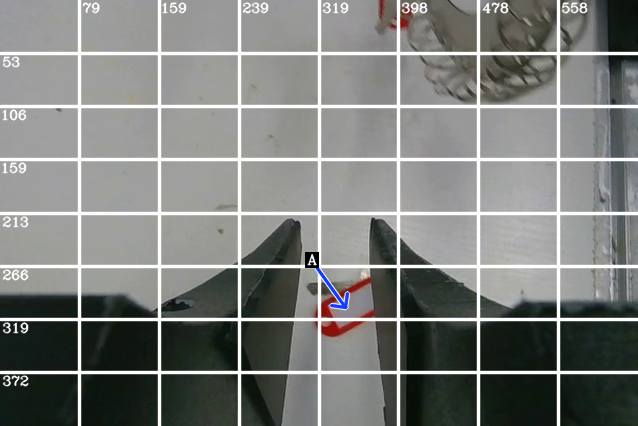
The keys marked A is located 11.6 centimeters from the end effector's fingertips.
